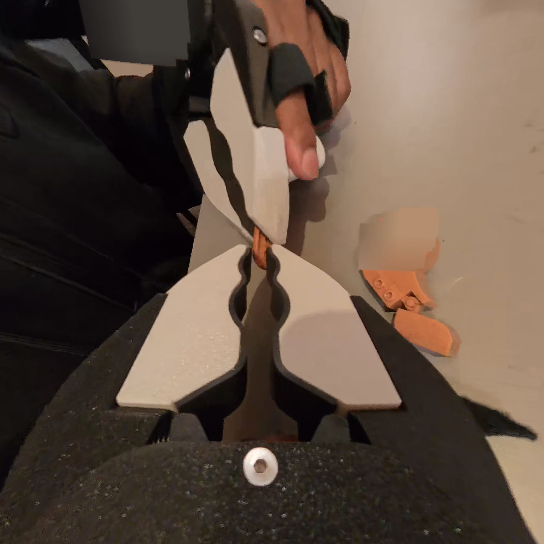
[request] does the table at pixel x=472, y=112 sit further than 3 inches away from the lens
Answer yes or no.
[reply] Yes.
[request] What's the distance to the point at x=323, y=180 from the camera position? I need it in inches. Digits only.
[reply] 8.4
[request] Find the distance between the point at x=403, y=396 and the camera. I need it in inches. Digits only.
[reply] 2.7
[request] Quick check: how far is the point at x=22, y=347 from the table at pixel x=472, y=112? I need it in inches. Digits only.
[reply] 12.1
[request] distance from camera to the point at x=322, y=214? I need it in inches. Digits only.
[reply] 7.9
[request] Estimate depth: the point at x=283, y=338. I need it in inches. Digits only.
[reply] 3.1
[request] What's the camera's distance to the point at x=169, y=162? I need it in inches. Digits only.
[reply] 12.6
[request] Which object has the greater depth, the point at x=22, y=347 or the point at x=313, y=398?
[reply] point at x=22, y=347
